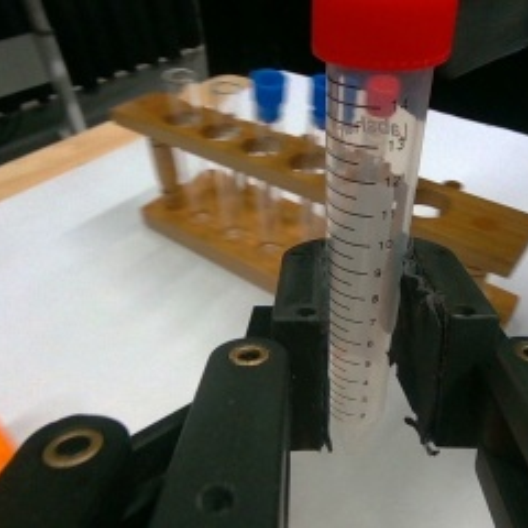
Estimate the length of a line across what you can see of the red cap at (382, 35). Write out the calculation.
Real size ≈ 1.9 cm
Edge pixels: (313, 35), (452, 35)
Size in pixels = 452 − 313 = 139 px
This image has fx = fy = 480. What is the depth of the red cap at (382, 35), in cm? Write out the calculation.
Distance = focal length × real size / size in pixels = 480 × 1.9 / 139 = 6.6 cm
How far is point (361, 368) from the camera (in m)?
0.105
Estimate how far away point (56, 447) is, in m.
0.058
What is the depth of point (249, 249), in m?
0.292
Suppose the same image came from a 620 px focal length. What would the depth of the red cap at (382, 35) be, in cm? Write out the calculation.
Distance = focal length × real size / size in pixels = 620 × 1.9 / 139 = 8.5 cm
